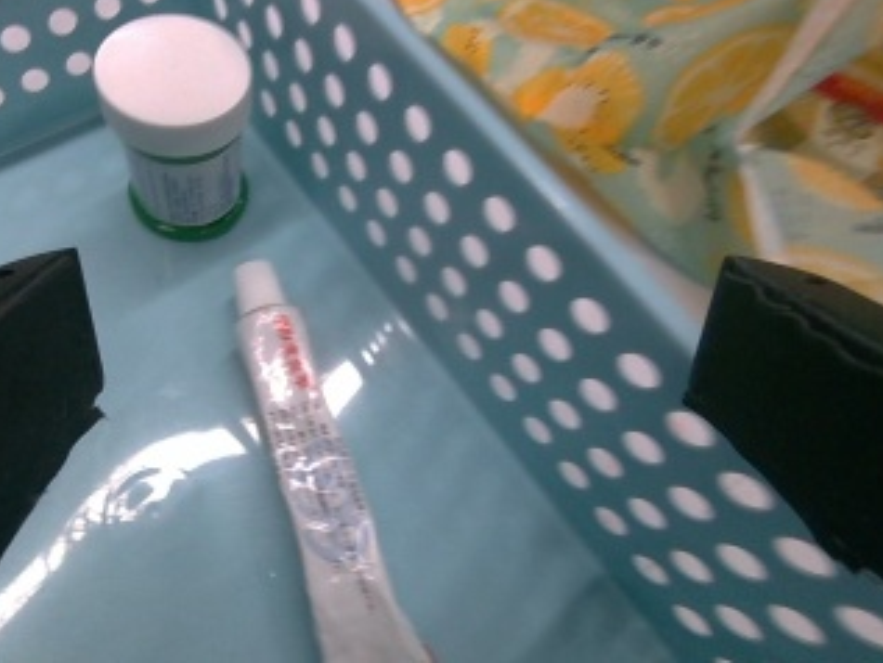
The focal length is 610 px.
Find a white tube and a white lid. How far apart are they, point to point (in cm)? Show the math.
White tube: at (363, 628), depth ≈ 14.5 cm
White lid: at (171, 59), depth ≈ 15.8 cm
Difference across the image ≈ 15.1 cm
Depth difference = 15.8 − 14.5 = 1.3 cm
Straight-line distance = √(difference across the image² + depth difference²) = √(15.1² + 1.3²) = 15.2 cm
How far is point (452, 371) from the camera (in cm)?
18.9
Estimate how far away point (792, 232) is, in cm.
18.2
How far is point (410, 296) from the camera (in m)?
0.19
